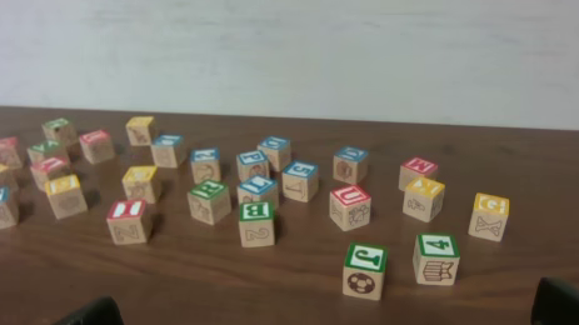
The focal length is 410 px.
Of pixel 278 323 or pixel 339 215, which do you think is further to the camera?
pixel 339 215

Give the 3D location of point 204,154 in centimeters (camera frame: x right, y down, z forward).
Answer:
(-9.6, -0.9, 47.4)

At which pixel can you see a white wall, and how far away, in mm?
(320, 30), 570 mm

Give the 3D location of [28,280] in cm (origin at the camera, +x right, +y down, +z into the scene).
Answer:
(-22.0, 10.0, 35.1)

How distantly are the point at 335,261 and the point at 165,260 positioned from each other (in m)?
0.151

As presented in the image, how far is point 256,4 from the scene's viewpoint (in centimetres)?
57.0

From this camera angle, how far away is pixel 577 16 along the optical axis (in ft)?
1.634

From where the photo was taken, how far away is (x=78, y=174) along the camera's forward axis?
508 millimetres

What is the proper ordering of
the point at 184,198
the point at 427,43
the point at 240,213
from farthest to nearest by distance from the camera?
1. the point at 427,43
2. the point at 184,198
3. the point at 240,213

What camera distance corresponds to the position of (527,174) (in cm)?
46.4

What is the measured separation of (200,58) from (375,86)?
264 mm

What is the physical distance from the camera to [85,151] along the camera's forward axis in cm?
52.8

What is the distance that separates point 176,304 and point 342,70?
40.1 cm

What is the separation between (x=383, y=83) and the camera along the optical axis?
0.586m

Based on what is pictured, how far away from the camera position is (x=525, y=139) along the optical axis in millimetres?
544

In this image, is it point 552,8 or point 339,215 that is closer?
point 339,215

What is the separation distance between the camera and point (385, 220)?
0.399 metres

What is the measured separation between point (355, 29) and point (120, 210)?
380 mm
